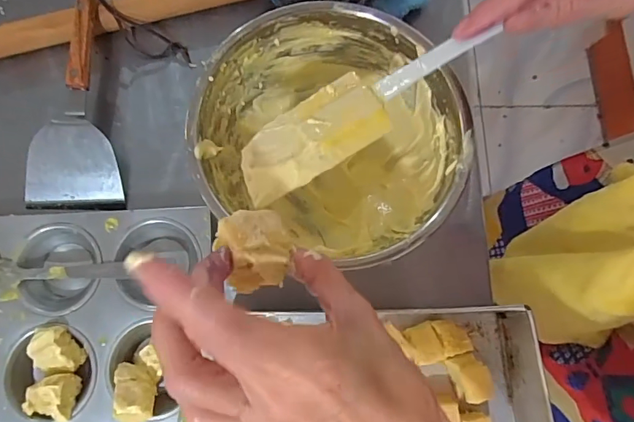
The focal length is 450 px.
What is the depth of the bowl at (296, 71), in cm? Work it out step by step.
Edges: (186, 134), (473, 134)
Actual size ≈ 23.1 cm
Size in the image = 473 - 186 = 287 px
Depth = focal length × actual size / size in the image = 450 × 23.1 / 287 = 36.2 cm
